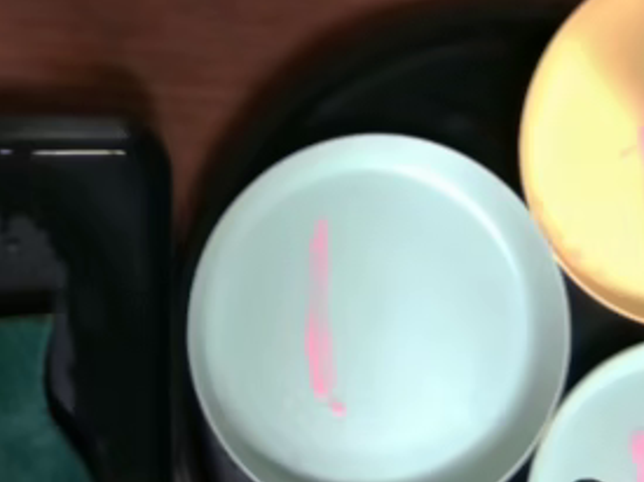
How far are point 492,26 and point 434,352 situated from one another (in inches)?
6.77

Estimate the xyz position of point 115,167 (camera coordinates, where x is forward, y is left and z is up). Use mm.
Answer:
(363, 101, 36)

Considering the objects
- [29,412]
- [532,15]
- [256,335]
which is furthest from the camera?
[532,15]

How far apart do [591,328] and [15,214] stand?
0.297 metres

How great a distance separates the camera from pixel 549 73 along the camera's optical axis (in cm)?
39.0

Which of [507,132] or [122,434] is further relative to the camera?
[507,132]

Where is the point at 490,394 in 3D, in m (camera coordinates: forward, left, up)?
(0.393, -0.082, -0.076)

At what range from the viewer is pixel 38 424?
0.325 metres

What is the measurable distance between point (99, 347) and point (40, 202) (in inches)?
2.99

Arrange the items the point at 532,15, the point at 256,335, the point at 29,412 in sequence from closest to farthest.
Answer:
the point at 29,412
the point at 256,335
the point at 532,15

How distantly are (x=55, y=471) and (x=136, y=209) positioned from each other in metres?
0.128

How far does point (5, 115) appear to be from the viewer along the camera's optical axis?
355mm

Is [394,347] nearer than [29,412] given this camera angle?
No

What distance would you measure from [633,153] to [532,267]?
0.268 feet

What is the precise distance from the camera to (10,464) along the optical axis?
0.317 m

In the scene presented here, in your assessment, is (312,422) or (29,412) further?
(312,422)

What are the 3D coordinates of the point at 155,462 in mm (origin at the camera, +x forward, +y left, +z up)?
(357, 80, -107)

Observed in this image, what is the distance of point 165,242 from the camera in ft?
1.188

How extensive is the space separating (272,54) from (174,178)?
8.2cm

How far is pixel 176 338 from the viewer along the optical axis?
0.351 m

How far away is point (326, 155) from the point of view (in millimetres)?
372

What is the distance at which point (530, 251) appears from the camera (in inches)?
15.44

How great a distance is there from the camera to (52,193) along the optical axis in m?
0.355
